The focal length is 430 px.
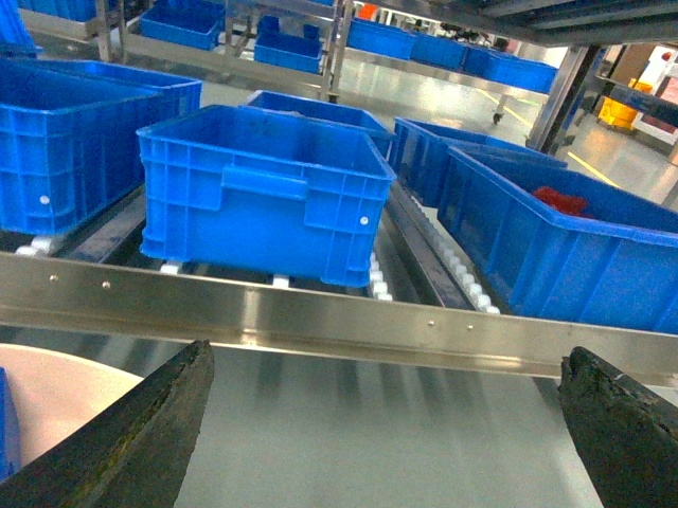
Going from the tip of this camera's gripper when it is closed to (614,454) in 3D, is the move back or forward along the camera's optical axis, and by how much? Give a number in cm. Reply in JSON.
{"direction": "back", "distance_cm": 2.2}

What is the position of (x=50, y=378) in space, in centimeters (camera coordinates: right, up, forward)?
(-18.5, -7.2, 26.5)

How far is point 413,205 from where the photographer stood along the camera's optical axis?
1.075 m

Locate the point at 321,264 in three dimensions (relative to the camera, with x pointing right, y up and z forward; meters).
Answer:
(-0.033, -0.002, 0.584)

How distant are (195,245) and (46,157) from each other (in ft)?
0.672

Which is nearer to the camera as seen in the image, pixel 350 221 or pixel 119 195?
pixel 350 221

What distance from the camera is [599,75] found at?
1.167m

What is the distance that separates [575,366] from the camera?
9.2cm

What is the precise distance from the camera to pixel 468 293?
71.8cm

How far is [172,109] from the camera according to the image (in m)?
0.993

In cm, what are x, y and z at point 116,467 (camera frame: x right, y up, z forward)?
(-3.5, -3.1, 6.4)

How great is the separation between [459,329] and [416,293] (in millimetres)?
123

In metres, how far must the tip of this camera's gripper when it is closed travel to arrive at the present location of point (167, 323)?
0.487

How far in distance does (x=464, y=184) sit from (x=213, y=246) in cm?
53.7

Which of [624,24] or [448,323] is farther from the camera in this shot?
[624,24]

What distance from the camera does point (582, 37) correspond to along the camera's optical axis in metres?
1.103

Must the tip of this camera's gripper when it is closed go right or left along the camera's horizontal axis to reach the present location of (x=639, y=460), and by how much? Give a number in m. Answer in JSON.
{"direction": "right", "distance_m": 0.043}

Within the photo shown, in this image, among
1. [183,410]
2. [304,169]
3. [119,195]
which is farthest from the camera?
[119,195]

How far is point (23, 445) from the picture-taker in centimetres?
26.6

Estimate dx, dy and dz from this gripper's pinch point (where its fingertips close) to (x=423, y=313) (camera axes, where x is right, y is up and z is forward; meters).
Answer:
(0.094, -0.045, 0.463)

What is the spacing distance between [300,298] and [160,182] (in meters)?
0.224

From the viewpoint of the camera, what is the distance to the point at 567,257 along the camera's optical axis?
58.0 cm

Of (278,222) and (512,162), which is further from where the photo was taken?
(512,162)

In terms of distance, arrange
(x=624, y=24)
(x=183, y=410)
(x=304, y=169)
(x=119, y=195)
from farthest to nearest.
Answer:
(x=624, y=24), (x=119, y=195), (x=304, y=169), (x=183, y=410)

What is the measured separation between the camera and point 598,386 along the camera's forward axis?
0.086m

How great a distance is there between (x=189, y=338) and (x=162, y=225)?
149mm

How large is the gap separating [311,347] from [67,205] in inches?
15.21
